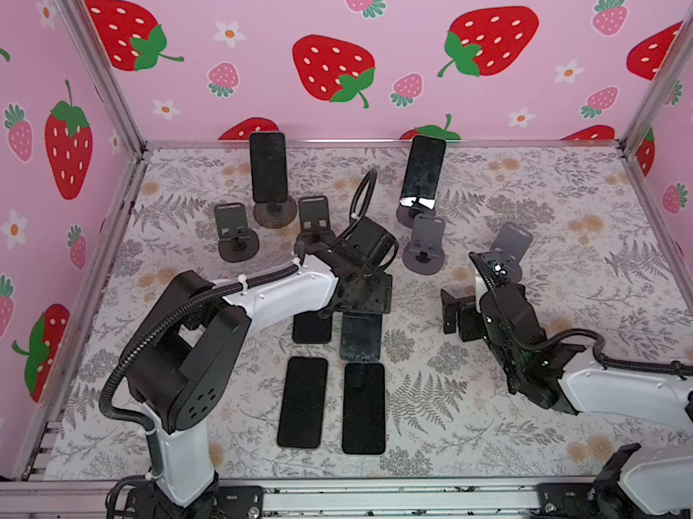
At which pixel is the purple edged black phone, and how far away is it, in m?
(300, 422), 0.832 m
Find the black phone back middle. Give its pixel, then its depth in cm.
(269, 185), 102.3 cm
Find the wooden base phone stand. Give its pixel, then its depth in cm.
(268, 214), 110.1 cm
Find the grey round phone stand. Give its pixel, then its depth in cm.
(238, 244), 105.5 cm
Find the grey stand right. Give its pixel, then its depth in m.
(510, 244), 0.951 m
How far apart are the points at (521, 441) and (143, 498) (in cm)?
58.0
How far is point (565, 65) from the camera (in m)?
1.110
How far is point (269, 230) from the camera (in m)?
1.082
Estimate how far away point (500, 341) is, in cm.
69.8
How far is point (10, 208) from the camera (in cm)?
82.8
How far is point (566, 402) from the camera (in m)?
0.636
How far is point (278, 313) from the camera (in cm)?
58.0
